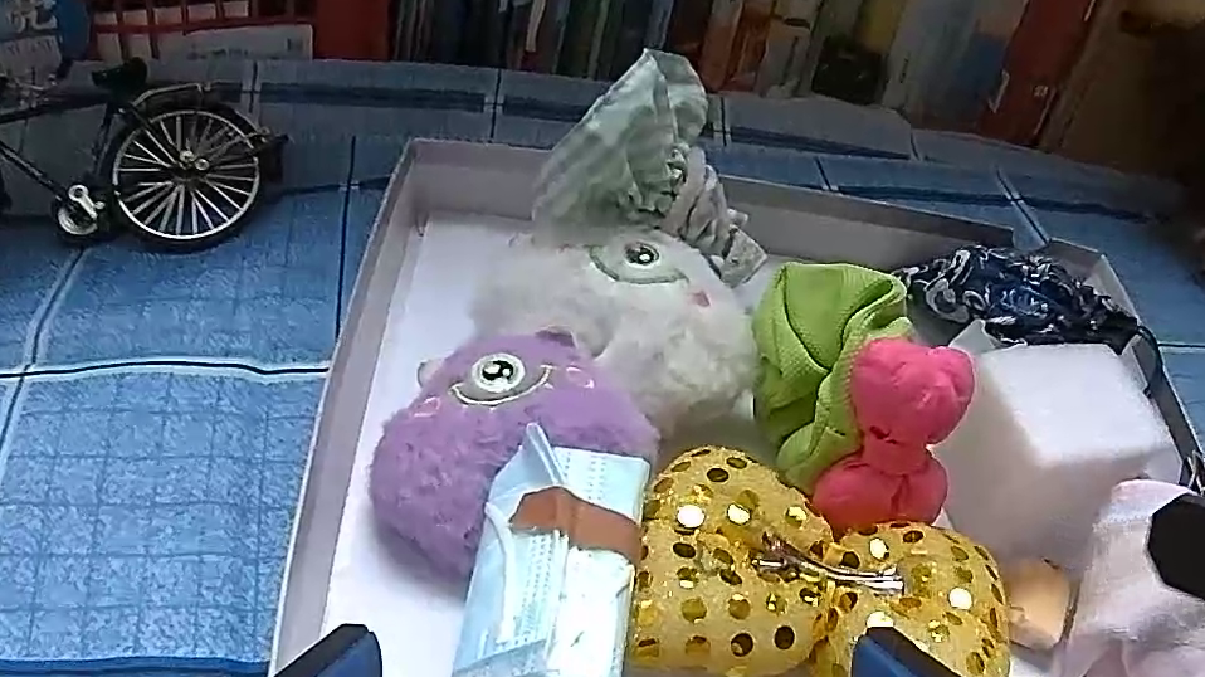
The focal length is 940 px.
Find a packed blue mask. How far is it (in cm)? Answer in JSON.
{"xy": [549, 597], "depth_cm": 21.1}
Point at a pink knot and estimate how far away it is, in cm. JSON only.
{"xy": [894, 427], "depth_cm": 25.4}
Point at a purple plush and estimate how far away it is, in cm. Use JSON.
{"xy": [454, 439], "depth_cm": 25.2}
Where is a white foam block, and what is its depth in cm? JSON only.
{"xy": [1052, 427], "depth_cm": 26.3}
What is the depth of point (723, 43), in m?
0.46
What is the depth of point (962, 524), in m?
0.29
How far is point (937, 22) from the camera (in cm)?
47.6
